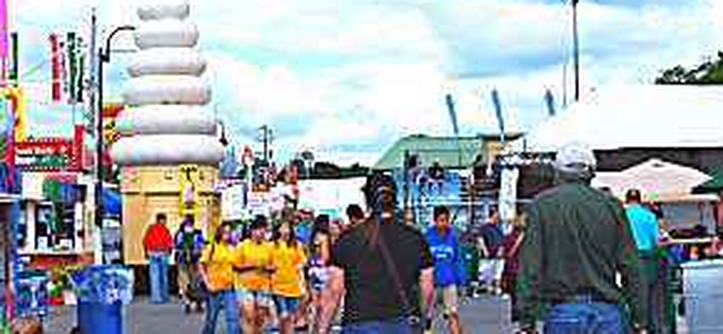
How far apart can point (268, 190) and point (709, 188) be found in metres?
24.5

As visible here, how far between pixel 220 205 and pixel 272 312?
22551mm

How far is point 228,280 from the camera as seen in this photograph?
19.7m

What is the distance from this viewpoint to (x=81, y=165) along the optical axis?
60.1 metres

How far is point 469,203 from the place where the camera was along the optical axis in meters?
43.6

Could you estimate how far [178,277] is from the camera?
3677 centimetres

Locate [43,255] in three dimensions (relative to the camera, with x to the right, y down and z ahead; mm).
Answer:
(-6712, 1868, 35252)

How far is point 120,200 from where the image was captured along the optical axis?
42616 millimetres

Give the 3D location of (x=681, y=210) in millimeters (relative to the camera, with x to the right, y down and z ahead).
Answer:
(7358, 1015, 39715)

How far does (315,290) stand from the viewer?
22.7 m

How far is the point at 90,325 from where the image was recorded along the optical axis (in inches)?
876

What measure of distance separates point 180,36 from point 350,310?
32.9 meters

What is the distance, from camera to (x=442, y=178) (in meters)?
44.8

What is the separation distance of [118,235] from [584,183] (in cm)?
3721

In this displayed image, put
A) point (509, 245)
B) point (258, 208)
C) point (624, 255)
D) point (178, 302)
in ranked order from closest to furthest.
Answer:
point (624, 255), point (509, 245), point (178, 302), point (258, 208)

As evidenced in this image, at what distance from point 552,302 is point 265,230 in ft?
37.2

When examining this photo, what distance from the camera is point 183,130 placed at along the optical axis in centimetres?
4100

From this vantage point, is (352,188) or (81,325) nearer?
(81,325)

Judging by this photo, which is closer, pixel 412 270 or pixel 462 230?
pixel 412 270

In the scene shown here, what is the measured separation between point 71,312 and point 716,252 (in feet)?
49.5

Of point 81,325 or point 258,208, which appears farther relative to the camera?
point 258,208

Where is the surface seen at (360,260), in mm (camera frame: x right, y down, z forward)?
(-7, 491, 8893)

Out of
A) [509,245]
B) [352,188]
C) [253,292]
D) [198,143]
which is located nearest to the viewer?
[253,292]
